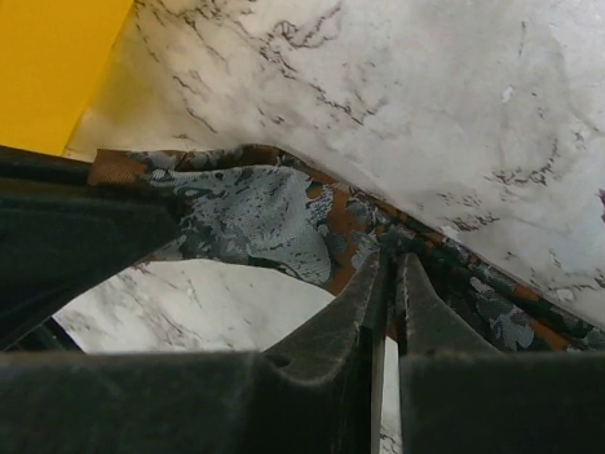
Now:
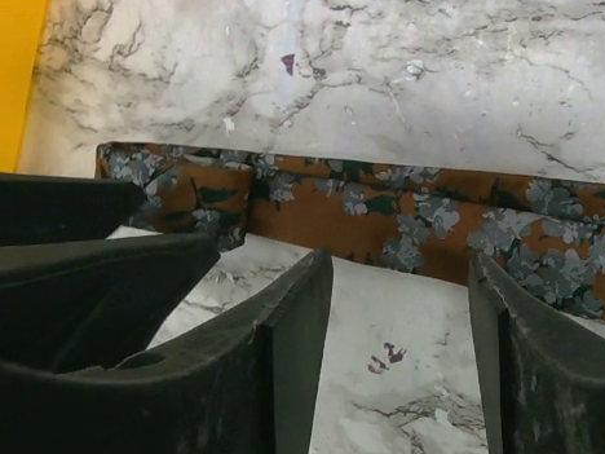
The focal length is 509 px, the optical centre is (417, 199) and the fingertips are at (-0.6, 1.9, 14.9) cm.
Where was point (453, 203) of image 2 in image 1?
out of view
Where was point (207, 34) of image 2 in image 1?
[463, 82]
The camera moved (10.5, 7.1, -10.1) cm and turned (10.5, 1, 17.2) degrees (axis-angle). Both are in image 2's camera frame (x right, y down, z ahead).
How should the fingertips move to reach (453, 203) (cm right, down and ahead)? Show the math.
In image 1: out of view, so can't triangulate
Depth by eye ≈ 18.8 cm
Right of the camera = (x - centre x) * depth / focal length = (453 - 417) * 18.8 / 509 = 1.3 cm
Down from the camera = (y - centre y) * depth / focal length = (203 - 199) * 18.8 / 509 = 0.1 cm
From the fingertips = (right, down, depth) - fingertips = (1.3, 0.1, 18.8) - (-0.6, 1.9, 14.9) = (1.9, -1.8, 3.9) cm
Between the fingers? no
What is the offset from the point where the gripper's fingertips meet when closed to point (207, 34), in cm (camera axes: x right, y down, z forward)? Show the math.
In image 1: (463, 82)
Lens distortion: small
Corrected for the turn = (463, 82) rotated by (-10.5, -1, -17.2) degrees = (431, 169)
Disparity in x = 431 - 207 = 224 px
Pixels from centre = 431 - 417 = 14 px
Depth = (focal length * move right - pixels from centre * move ahead) / disparity = (509 * 10.5 - 14 * (-10.1)) / 224 = (5344.5 - (-141.4)) / 224 = 5485.9 / 224 = 24.5 cm
Right of the camera = (x - centre x) * depth / focal length = (207 - 417) * 24.5 / 509 = -10.1 cm
Down from the camera = (y - centre y) * depth / focal length = (34 - 199) * 24.5 / 509 = -7.9 cm
From the fingertips = (right, down, depth) - fingertips = (-10.1, -7.9, 24.5) - (-0.6, 1.9, 14.9) = (-9.5, -9.8, 9.6) cm
Between the fingers? no
